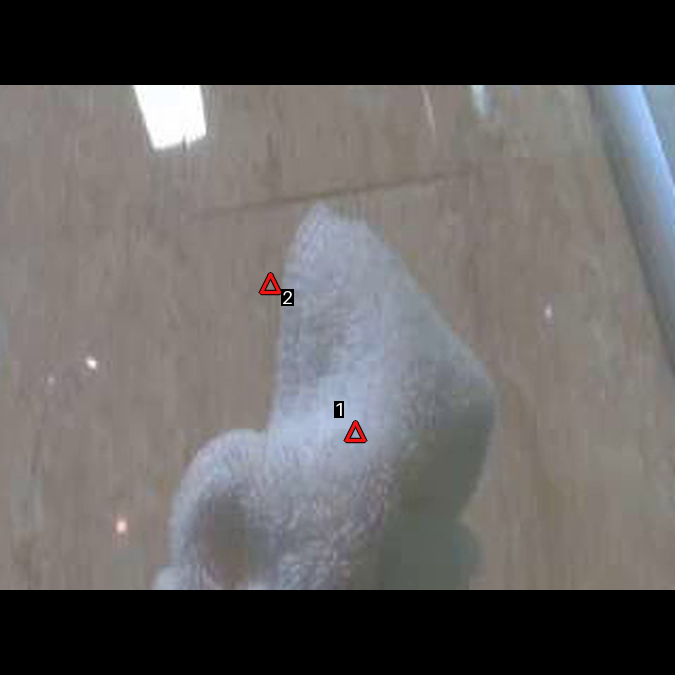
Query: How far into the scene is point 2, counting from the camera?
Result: 0.414 meters
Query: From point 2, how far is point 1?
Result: 0.253 meters
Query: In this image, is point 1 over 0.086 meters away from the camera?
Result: yes
